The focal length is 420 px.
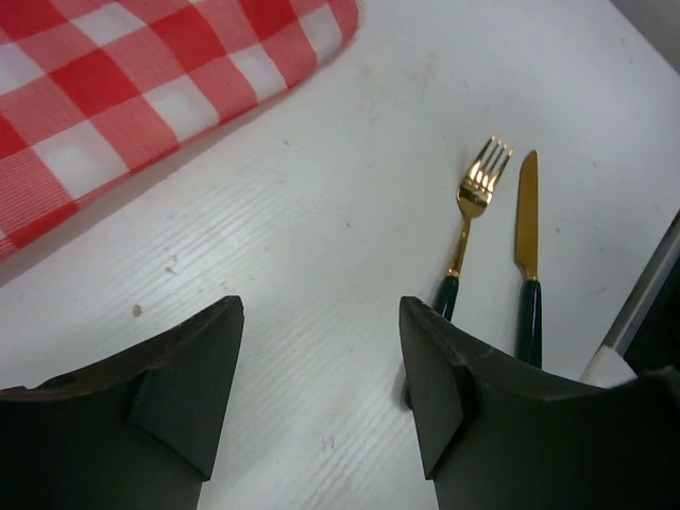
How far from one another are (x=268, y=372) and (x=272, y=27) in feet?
0.66

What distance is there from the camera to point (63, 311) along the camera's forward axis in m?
0.18

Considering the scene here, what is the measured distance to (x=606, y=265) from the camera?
1.025 ft

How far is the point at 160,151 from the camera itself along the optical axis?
206 millimetres

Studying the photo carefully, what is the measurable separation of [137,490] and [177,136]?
17.9 cm

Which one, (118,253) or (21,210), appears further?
(118,253)

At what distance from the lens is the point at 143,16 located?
8.85 inches

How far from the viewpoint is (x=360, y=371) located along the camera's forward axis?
8.76 inches

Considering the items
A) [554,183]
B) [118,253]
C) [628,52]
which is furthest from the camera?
[628,52]

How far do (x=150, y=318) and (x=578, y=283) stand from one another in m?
0.28

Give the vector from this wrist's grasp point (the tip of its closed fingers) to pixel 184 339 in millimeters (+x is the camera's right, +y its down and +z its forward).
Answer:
(-33, 3, -49)

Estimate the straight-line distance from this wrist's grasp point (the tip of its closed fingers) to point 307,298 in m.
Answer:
0.08

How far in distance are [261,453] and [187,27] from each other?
0.23m

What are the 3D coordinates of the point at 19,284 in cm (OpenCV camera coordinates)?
(-14.4, 1.0, 18.3)

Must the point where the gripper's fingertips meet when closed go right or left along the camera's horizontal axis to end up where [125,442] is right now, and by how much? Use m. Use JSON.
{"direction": "left", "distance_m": 0.030}

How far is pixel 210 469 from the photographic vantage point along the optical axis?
114 mm

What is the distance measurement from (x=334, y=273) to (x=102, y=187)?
0.12 metres

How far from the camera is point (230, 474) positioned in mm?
187

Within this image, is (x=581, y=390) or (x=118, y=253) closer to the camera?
(x=581, y=390)

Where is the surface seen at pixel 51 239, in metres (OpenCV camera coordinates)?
(-0.136, -0.010, 0.192)

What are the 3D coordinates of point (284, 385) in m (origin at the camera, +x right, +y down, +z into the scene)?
(-0.029, 0.062, 0.207)

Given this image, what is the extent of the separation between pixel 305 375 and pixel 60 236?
135 millimetres

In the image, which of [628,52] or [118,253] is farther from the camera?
[628,52]

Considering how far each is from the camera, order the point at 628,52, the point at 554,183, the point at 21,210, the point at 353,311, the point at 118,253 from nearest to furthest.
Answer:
the point at 21,210, the point at 118,253, the point at 353,311, the point at 554,183, the point at 628,52

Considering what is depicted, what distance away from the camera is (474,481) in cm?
7.6

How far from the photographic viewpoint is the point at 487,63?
0.34m

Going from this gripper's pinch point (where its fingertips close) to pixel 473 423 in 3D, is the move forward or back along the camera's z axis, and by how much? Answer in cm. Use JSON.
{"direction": "back", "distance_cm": 7.5}
